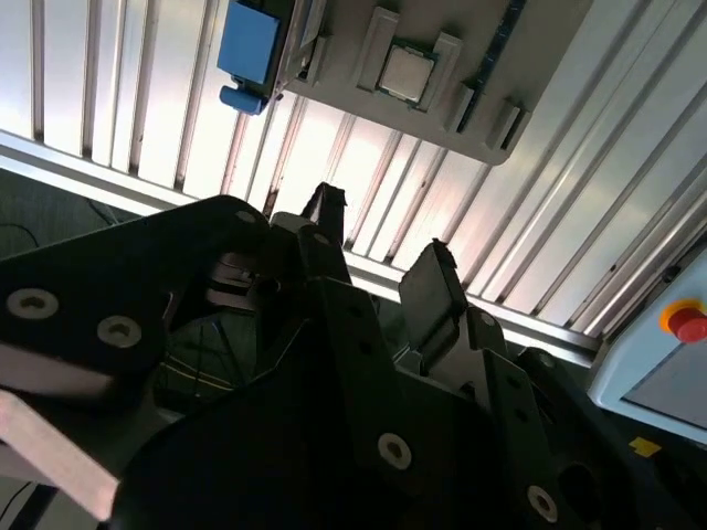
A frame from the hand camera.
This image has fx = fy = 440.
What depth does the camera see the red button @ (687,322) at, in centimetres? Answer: 36.4
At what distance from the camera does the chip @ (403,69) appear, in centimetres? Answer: 31.1
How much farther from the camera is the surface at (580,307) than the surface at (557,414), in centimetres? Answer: 33.3
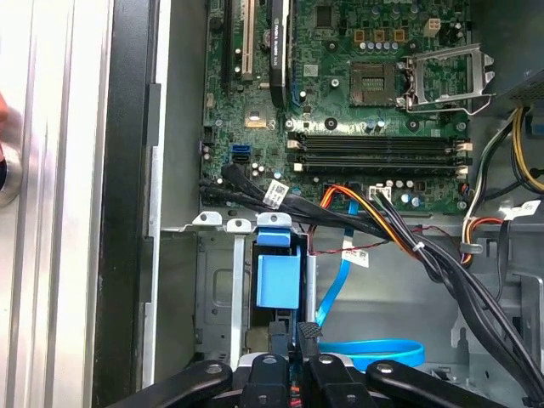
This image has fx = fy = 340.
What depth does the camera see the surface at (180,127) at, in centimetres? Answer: 24.9
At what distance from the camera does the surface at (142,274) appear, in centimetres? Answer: 16.0
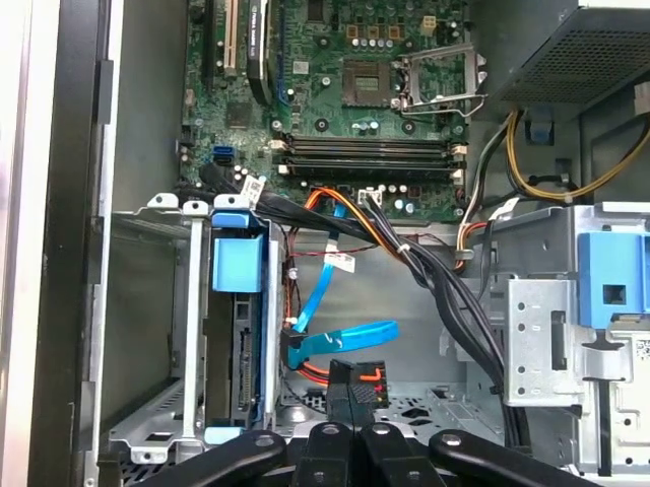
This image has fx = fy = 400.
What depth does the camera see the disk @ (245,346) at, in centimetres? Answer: 19.9
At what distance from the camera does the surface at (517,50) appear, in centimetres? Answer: 27.3
